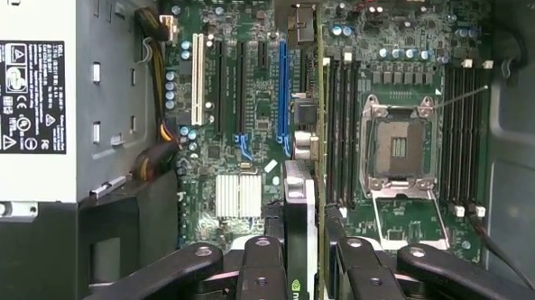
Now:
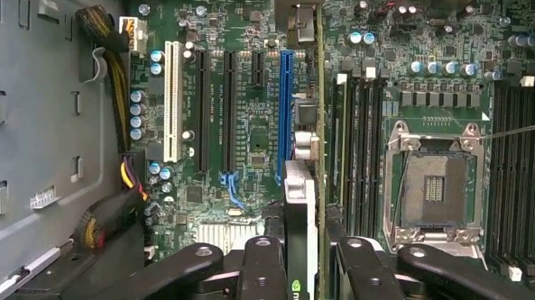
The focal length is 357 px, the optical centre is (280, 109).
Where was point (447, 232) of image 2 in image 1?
[408, 181]
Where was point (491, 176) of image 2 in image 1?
[443, 137]
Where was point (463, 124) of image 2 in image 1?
[421, 97]
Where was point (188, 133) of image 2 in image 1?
[209, 104]
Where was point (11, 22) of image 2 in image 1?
[103, 17]
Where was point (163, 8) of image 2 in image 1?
[190, 9]
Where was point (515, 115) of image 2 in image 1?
[461, 90]
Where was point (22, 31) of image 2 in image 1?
[107, 24]
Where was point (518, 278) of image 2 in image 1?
[461, 214]
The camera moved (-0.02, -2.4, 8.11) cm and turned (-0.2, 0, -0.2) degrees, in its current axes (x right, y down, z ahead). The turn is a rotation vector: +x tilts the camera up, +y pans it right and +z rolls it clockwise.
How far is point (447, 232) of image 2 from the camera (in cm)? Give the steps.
Match in image 1: (408, 181)
Lens distortion: small
Corrected for the turn = (408, 181) rotated by (0.2, 0, 0.2) degrees = (408, 180)
Disparity in y = 180 - 232 = -52 px
Pixels from centre = 180 - 109 = 71 px
Depth = (focal length * move down - pixels from centre * move ahead) / disparity = (357 * (-2.4) - 71 * 8.11) / (-52) = (-856.8 - 575.81) / (-52) = -1432.61 / (-52) = 27.6 cm
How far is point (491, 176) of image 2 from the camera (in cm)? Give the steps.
Match in image 1: (443, 137)
Lens distortion: small
Corrected for the turn = (443, 137) rotated by (0.2, 0, 0.2) degrees = (443, 136)
Disparity in x = 443 - 491 = -48 px
Pixels from centre = 443 - 280 = 163 px
Depth = (focal length * move right - pixels from centre * move ahead) / disparity = (357 * (-0.02) - 163 * 8.11) / (-48) = (-7.14 - 1321.93) / (-48) = -1329.07 / (-48) = 27.7 cm
